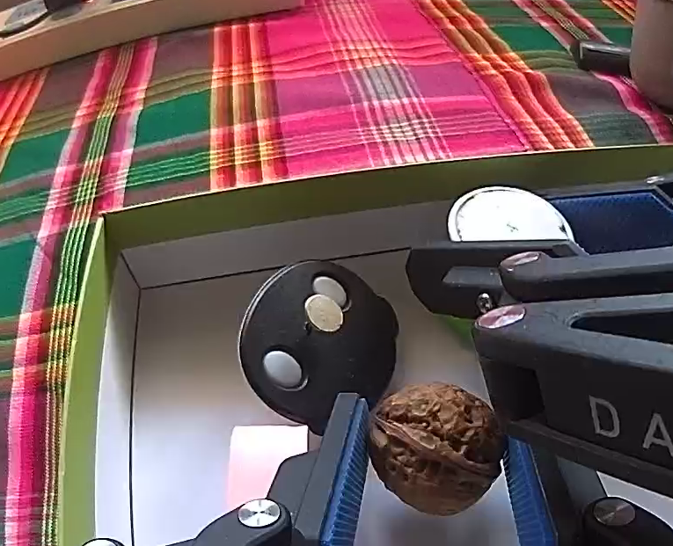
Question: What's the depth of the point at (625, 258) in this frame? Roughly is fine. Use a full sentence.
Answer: The camera sees the point at (625, 258) at a depth of 3 inches.

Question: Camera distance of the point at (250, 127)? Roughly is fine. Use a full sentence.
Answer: Relative to the camera, the point at (250, 127) sits at a depth of 9 inches.

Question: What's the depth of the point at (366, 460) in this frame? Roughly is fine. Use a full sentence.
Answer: The point at (366, 460) appears at a camera distance of 4 inches.

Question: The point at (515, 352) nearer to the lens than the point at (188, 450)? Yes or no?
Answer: Yes.

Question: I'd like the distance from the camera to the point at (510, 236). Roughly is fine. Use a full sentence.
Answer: Along the camera's viewing axis, the point at (510, 236) is 5 inches out.

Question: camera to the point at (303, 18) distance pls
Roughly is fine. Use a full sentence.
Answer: The distance between the camera and the point at (303, 18) comes out to 12 inches.

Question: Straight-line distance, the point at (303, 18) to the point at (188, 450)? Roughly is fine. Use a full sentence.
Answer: The 3D distance between the point at (303, 18) and the point at (188, 450) comes to 10 inches.

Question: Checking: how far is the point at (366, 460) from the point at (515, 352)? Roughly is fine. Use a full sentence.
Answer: distance from the point at (366, 460) to the point at (515, 352) is roughly 2 inches

